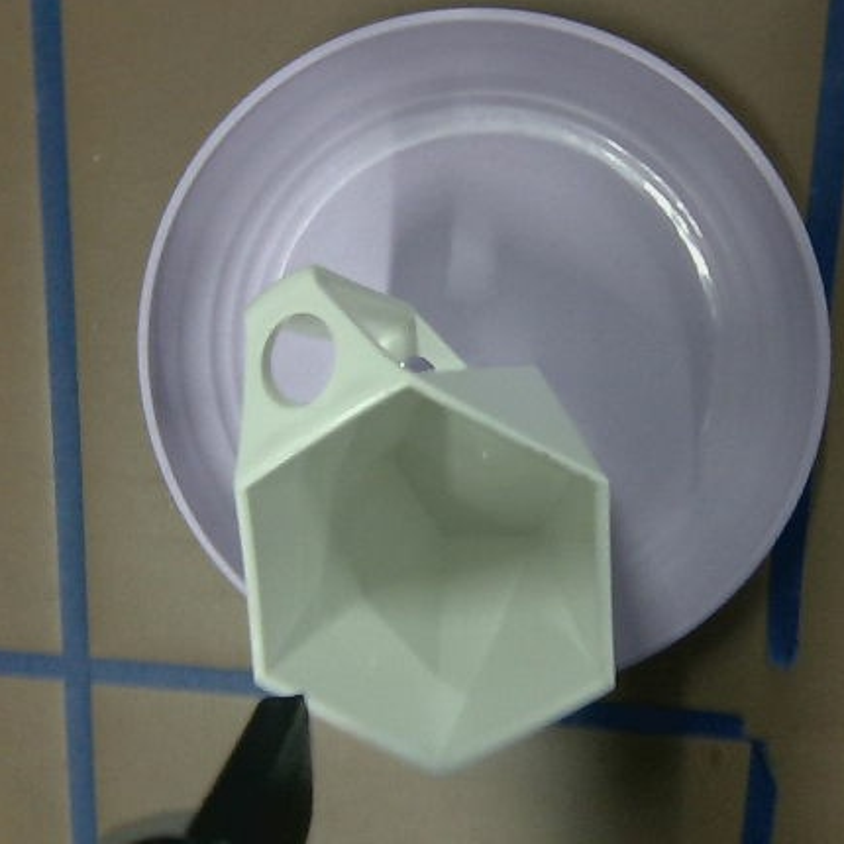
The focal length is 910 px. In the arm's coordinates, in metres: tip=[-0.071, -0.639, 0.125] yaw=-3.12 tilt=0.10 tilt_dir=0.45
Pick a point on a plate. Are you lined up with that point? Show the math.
Plate: pixel (672, 277)
Going straight down, the gripper lands at: (596, 495)
Offset right in the image ≈ 0.023 m
Offset up in the image ≈ 0.070 m
Image right, in the arm's axes = (cos(yaw), sin(yaw)) = (cos(-3.12), sin(-3.12)) = (-1.000, -0.022)
Image up, in the arm's axes = (-sin(yaw), cos(yaw)) = (0.022, -1.000)
Move = offset right × image right + offset up × image up = 0.023 × (-1.000, -0.022) + 0.070 × (0.022, -1.000) = (-0.021, -0.071) m
Target = tip + move = (-0.071, -0.639) + (-0.021, -0.071) = (-0.092, -0.710) m
Distance to move = √((-0.021)² + (-0.071)²) = 0.074 m
Lined up (within 0.02 m)? 0.074 ≥ 0.02, so no
